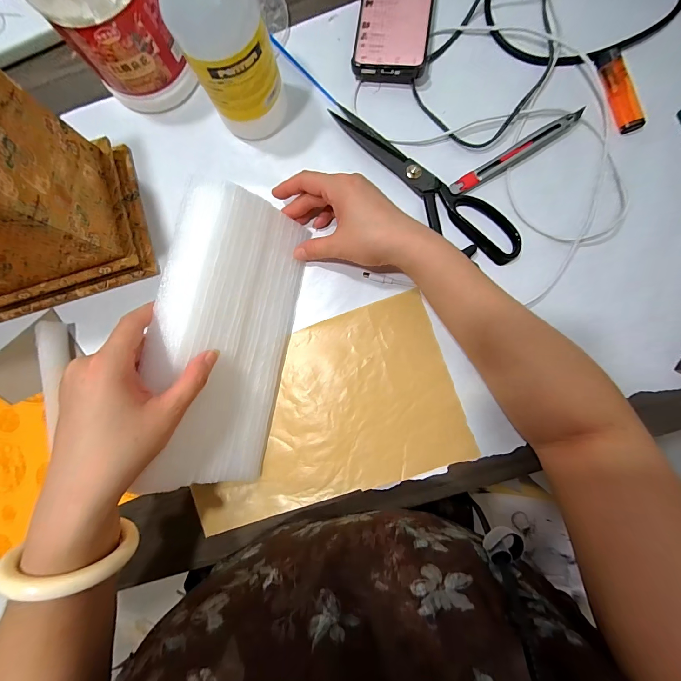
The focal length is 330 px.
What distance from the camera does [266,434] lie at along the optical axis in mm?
351

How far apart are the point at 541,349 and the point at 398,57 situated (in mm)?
325

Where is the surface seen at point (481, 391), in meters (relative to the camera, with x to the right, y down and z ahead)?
(0.146, 0.053, 0.342)

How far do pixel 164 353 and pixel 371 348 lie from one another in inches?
7.67

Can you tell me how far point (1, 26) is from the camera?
380mm

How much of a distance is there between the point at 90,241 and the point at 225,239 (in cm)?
13.0

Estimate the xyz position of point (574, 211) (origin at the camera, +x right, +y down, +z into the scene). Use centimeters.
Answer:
(24.2, -13.3, 34.1)

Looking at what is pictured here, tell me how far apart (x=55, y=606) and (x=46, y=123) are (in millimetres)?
375

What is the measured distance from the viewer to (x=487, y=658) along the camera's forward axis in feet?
0.500

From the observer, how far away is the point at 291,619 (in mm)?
199

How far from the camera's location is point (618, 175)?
13.50 inches

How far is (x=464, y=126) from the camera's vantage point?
0.345 meters

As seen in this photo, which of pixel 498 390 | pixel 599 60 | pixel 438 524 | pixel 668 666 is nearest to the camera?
pixel 668 666

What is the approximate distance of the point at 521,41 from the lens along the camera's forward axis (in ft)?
1.157

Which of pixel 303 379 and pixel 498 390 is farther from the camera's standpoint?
pixel 303 379

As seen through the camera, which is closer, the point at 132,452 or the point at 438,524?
the point at 132,452

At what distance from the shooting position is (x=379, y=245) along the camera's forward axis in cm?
28.4

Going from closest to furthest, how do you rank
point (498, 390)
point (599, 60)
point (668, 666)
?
point (668, 666) → point (498, 390) → point (599, 60)

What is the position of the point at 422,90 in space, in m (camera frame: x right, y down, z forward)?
(0.090, -0.273, 0.361)

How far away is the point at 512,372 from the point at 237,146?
373 mm

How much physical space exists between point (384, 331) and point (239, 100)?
0.262 metres

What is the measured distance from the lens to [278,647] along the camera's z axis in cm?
18.8

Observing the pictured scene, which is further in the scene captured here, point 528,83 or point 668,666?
point 528,83
